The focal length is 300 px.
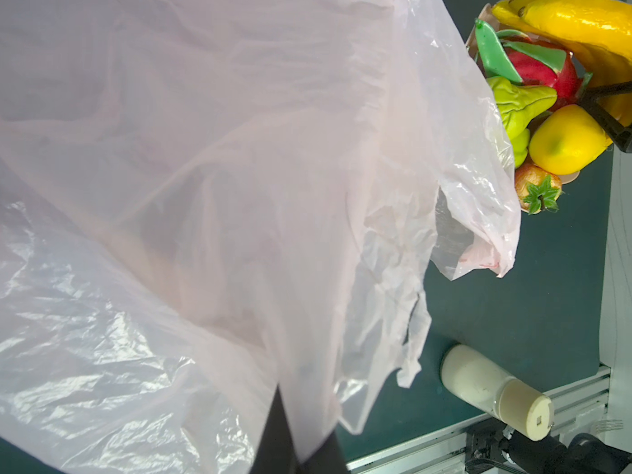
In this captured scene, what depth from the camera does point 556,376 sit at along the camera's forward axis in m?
0.582

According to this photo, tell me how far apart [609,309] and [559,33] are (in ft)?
1.847

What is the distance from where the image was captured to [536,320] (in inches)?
21.11

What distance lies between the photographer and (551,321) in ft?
1.829

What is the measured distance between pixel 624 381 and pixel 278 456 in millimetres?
843

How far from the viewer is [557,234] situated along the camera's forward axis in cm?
53.6

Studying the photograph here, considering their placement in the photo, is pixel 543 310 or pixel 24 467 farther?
pixel 543 310

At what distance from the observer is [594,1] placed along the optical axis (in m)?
0.282

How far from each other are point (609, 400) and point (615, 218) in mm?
337

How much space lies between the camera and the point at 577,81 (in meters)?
0.356

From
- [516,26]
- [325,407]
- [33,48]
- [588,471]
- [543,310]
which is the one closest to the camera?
[325,407]

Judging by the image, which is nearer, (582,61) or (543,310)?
(582,61)

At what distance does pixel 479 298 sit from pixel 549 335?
19.9 centimetres

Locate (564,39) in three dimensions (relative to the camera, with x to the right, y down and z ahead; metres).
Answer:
(0.246, -0.185, 0.307)

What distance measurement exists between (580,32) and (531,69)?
4.7 centimetres

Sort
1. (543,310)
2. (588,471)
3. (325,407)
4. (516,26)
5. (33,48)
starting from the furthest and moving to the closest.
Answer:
(543,310) → (588,471) → (516,26) → (33,48) → (325,407)

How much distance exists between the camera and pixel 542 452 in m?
0.465

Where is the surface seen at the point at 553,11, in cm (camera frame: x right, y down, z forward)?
(22.4, -20.1, 29.0)

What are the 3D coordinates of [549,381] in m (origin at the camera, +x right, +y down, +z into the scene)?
(0.405, 0.234, 0.573)

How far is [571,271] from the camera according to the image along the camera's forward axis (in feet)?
1.869

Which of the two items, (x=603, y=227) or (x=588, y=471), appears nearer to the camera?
(x=588, y=471)

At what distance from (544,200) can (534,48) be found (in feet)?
0.539

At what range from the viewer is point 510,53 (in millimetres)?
336
